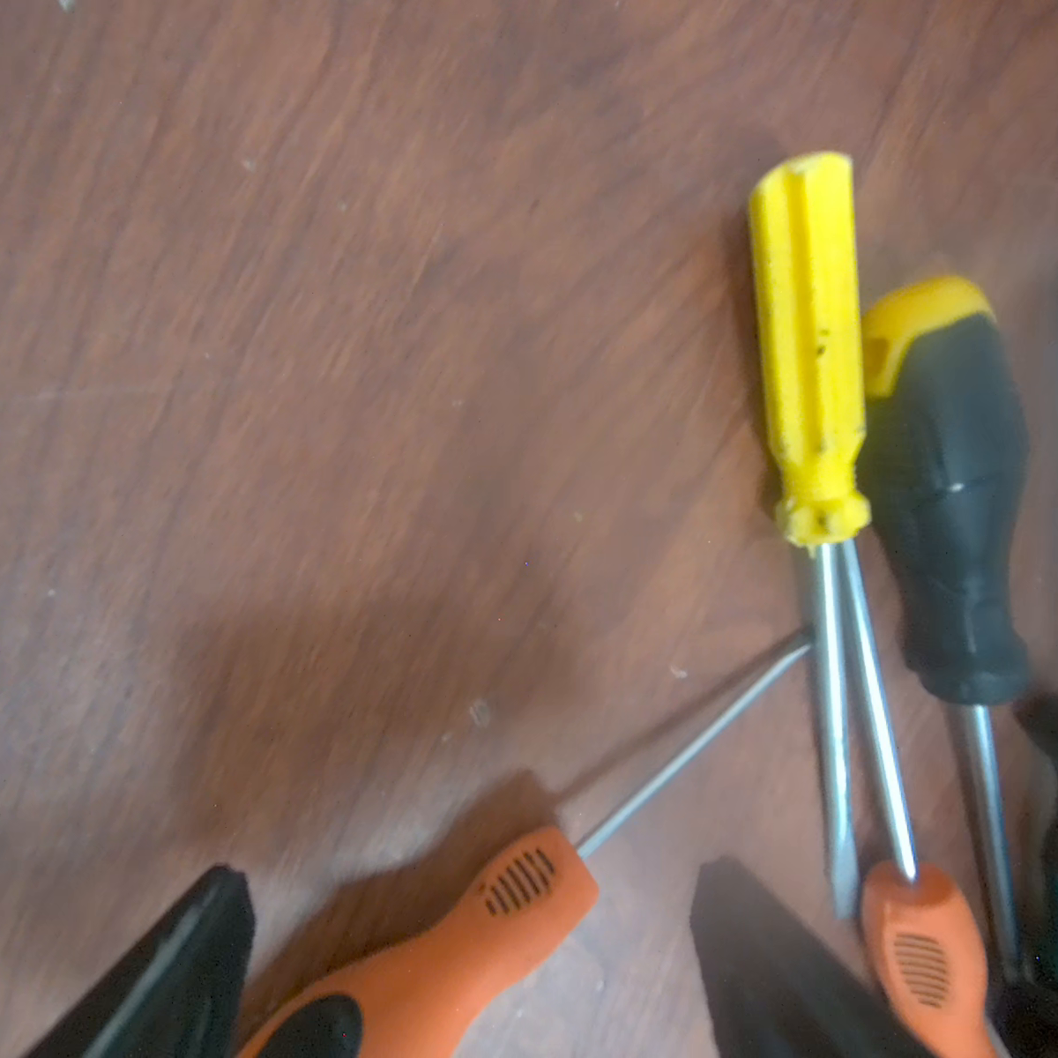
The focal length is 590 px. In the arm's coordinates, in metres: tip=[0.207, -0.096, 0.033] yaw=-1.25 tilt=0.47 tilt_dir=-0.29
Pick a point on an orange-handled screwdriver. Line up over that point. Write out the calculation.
Orange-handled screwdriver: at (471, 942)
Going straight down, the gripper lands at: (445, 799)
Gap right in the picture ≈ 0.001 m
Gap up in the picture ≈ -0.019 m
Picture right, in the arm's axes = (cos(yaw), sin(yaw)) = (cos(-1.25), sin(-1.25)) = (0.315, -0.949)
Picture up, in the arm's axes = (-sin(yaw), cos(yaw)) = (0.949, 0.315)
Move = gap right · picture right + gap up · picture up = 0.001 · (0.315, -0.949) + (-0.019) · (0.949, 0.315) = (-0.018, -0.007) m
Goal = tip + move = (0.207, -0.096) + (-0.018, -0.007) = (0.189, -0.103) m
Length of the move = √((-0.018)² + (-0.007)²) = 0.019 m
Lined up already (within 0.02 m)? 0.019 < 0.02, so yes
